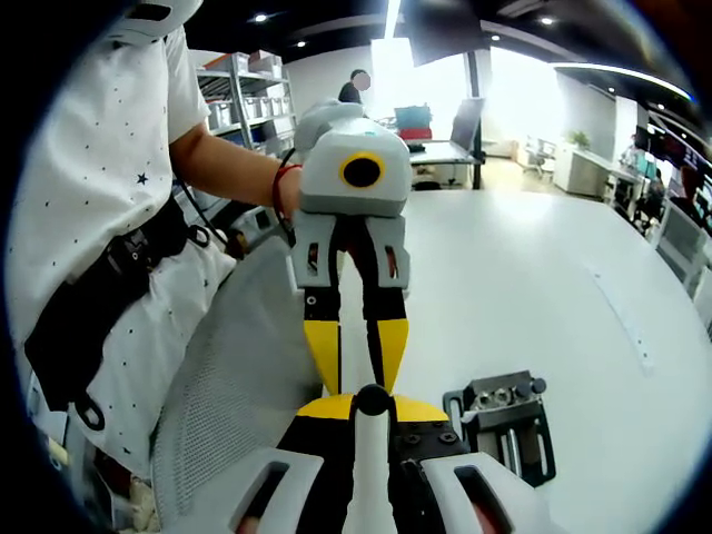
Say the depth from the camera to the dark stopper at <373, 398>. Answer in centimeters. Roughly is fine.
It's about 11 centimeters away.
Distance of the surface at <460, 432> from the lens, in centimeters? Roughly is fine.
That's 23 centimeters.
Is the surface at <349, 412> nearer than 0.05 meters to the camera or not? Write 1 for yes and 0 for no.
0
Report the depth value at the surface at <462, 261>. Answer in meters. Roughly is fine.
It's about 0.46 meters away.
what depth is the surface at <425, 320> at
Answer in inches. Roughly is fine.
Roughly 14 inches.
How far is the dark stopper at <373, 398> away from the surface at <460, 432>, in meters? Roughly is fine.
approx 0.20 meters
